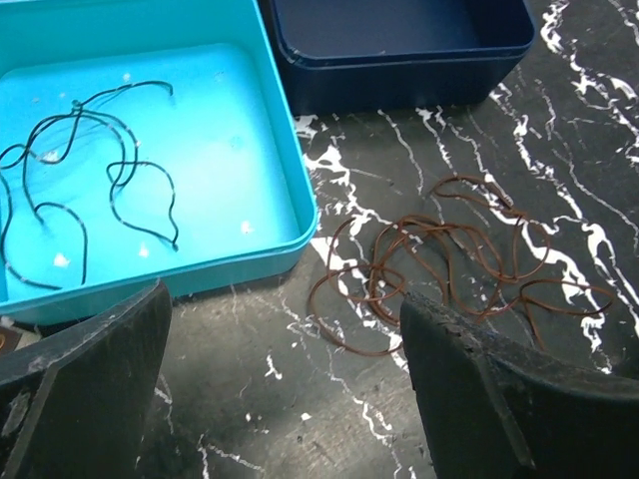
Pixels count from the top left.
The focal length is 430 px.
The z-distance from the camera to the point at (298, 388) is 26 centimetres.
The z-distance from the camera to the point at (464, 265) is 31 centimetres.
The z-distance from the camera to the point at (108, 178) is 28 centimetres.
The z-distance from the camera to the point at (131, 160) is 28 centimetres.
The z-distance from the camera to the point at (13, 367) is 7 centimetres.
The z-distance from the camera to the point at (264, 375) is 26 centimetres.
